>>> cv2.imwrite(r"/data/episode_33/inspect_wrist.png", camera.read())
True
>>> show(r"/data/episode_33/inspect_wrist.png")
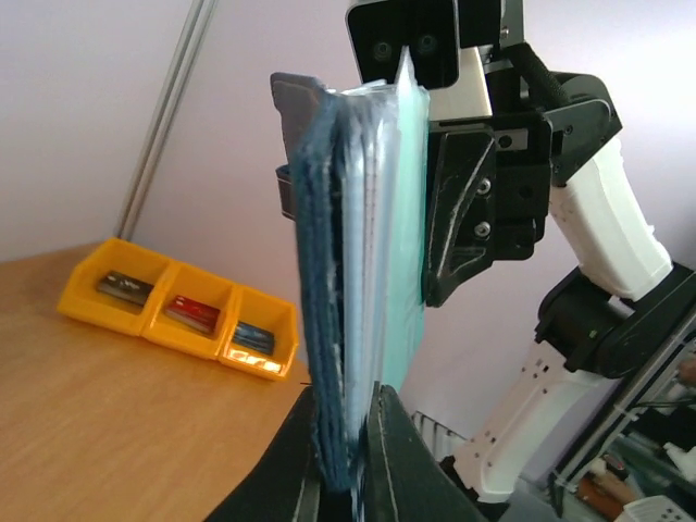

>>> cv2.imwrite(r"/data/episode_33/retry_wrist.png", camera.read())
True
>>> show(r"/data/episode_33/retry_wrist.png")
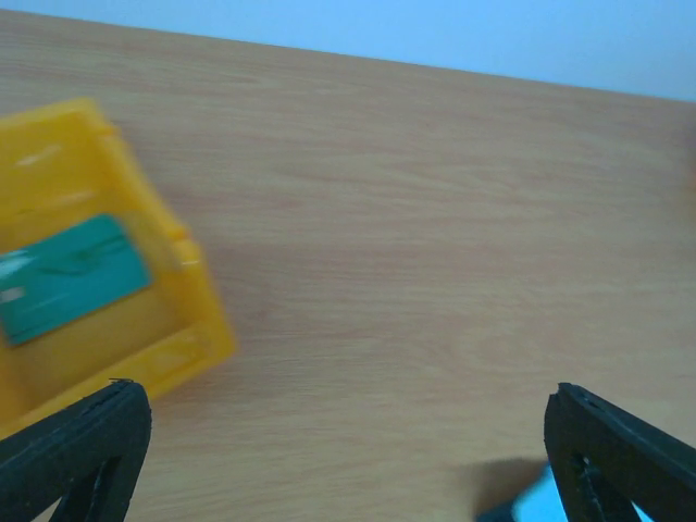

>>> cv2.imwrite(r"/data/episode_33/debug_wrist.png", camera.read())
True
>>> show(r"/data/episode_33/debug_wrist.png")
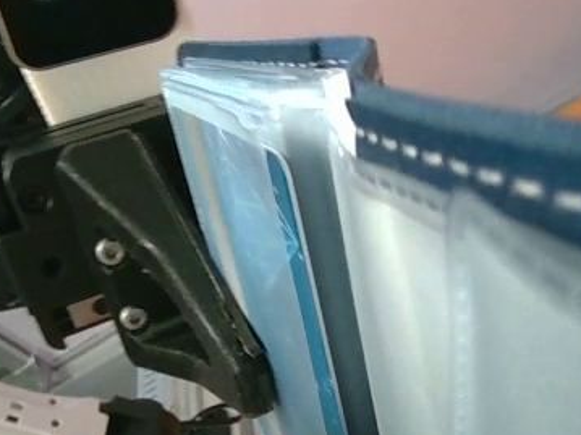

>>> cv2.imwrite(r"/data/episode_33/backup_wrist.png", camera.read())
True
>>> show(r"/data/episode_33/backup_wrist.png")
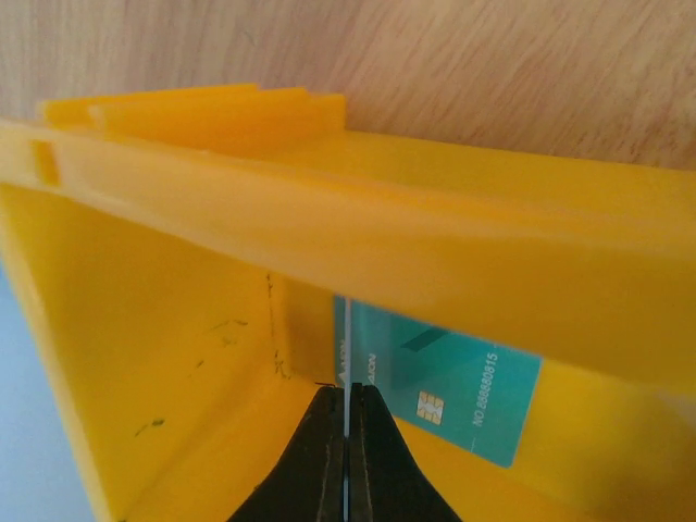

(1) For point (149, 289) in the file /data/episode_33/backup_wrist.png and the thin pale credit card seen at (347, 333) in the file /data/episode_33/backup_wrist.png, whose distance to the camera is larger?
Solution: The thin pale credit card seen at (347, 333) in the file /data/episode_33/backup_wrist.png
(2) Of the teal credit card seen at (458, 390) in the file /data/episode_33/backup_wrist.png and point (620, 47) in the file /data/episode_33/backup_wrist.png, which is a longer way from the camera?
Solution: The teal credit card seen at (458, 390) in the file /data/episode_33/backup_wrist.png
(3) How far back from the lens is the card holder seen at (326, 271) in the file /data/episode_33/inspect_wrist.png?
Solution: About 6.7 cm
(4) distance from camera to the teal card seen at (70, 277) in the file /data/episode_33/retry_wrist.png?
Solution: About 27.5 cm
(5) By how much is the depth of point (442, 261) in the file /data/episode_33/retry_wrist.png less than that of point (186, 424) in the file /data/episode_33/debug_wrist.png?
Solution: 24.9 cm
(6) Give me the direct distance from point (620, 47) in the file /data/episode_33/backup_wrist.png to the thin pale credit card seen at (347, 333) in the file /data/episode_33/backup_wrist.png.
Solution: About 10.3 cm
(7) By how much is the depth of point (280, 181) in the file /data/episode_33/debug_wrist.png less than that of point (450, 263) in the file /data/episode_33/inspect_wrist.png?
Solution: 7.9 cm
